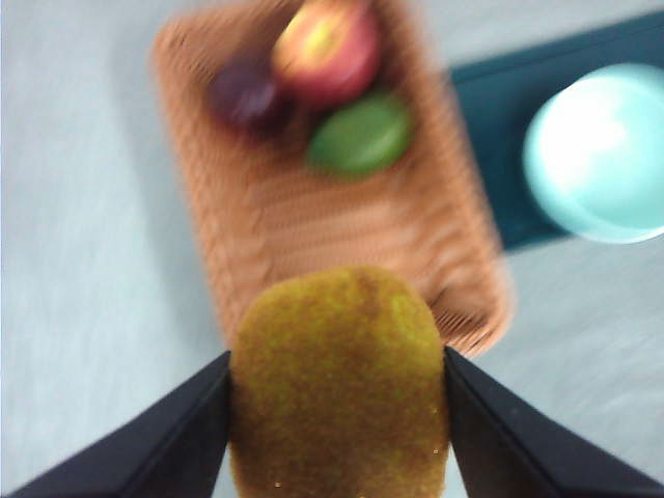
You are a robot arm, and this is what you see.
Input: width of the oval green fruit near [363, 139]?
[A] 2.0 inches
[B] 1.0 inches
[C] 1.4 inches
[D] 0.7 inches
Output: A
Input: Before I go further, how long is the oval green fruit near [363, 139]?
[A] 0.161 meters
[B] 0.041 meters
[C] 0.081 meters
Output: C
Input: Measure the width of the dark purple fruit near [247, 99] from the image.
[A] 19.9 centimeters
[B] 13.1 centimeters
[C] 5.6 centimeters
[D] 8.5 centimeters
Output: C
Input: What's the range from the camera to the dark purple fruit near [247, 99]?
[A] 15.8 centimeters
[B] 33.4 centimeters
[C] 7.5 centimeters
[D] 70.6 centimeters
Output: B
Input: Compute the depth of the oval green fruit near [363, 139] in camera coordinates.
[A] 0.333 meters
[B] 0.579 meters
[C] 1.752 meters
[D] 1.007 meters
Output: A
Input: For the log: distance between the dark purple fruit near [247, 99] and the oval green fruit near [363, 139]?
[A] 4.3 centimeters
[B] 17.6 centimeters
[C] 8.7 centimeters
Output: C
